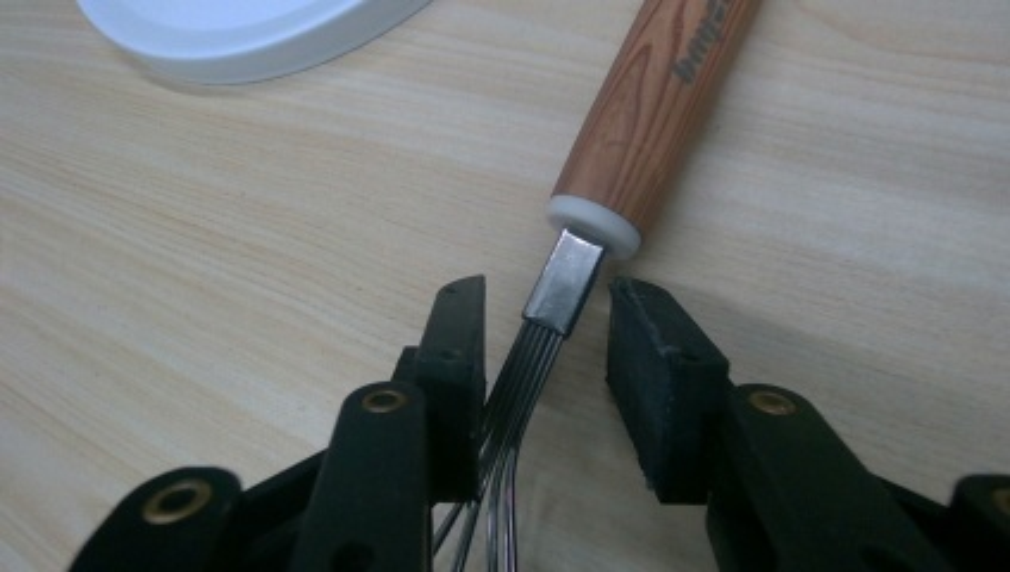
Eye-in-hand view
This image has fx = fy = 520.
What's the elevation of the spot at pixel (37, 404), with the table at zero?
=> 0.000 meters
